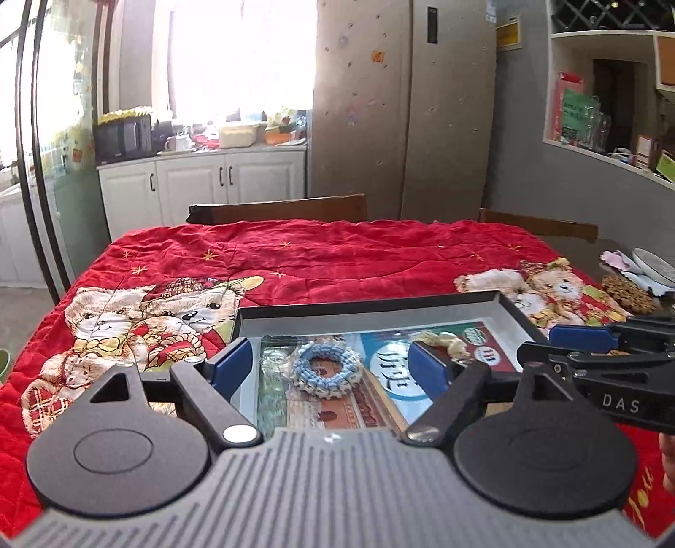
nearer item, the blue scrunchie at x=327, y=369 vs the point at x=448, y=146: The blue scrunchie at x=327, y=369
distance camera to the point at x=274, y=240: 0.55 metres
the point at x=352, y=123 camera distance: 1.30 metres
the point at x=360, y=254 distance to camera: 0.52 metres
